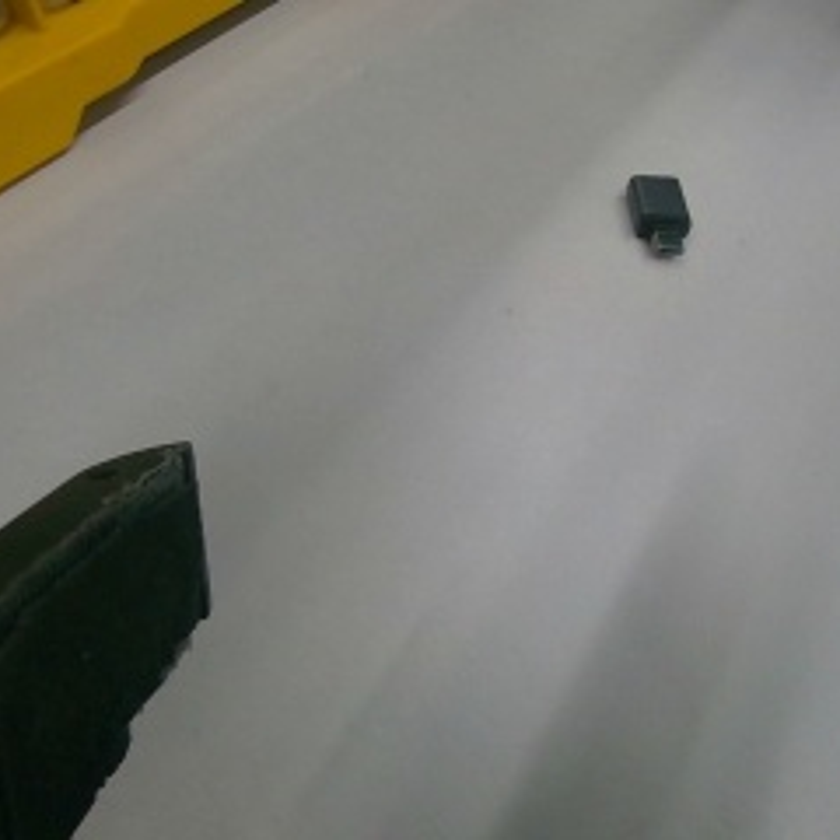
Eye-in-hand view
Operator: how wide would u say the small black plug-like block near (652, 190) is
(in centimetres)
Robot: Looks like 1.5 cm.
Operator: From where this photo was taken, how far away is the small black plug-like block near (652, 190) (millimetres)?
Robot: Around 211 mm.
